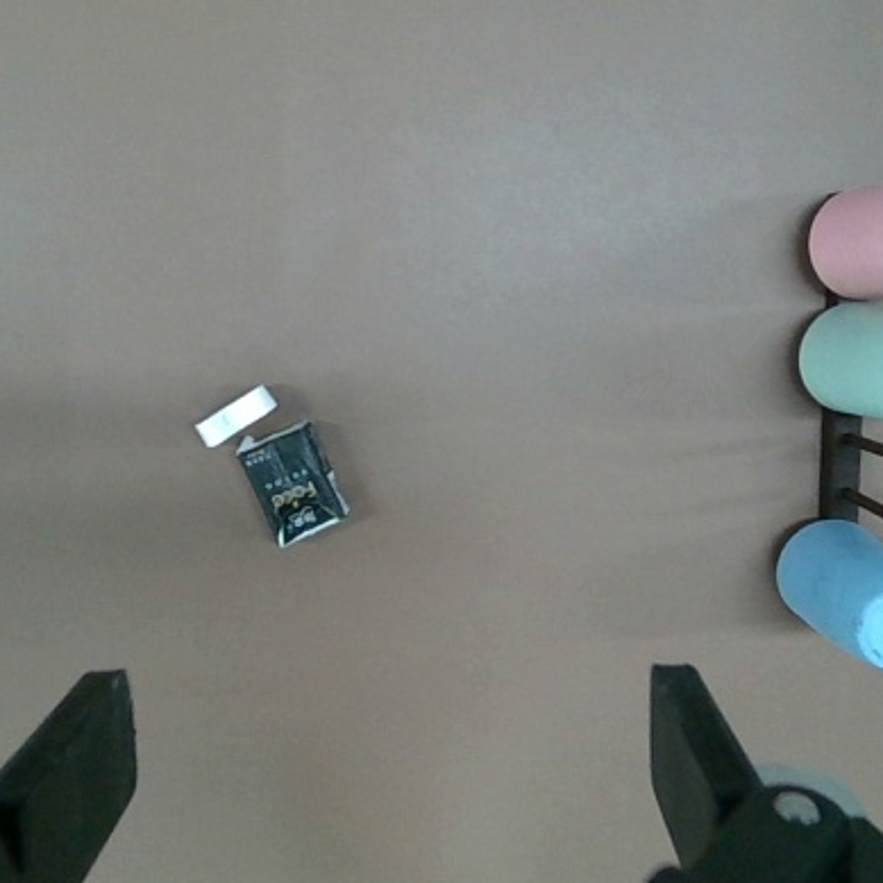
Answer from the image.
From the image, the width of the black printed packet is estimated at 55mm.
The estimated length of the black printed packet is 77mm.
